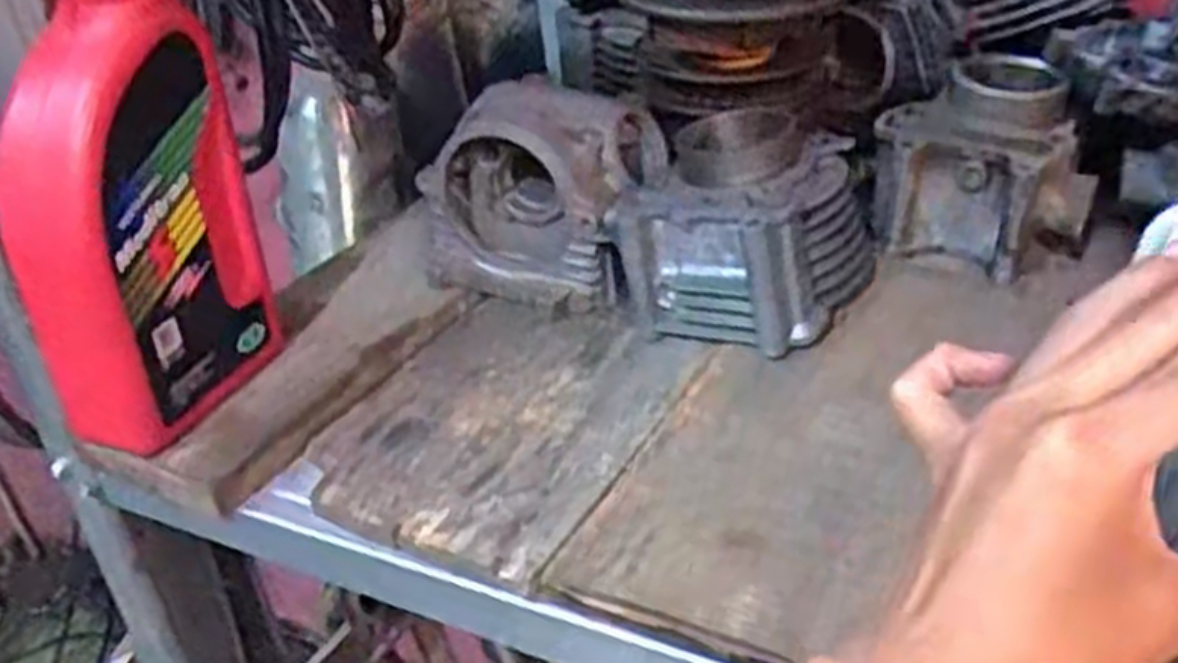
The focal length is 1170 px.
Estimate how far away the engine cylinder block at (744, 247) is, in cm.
63.1
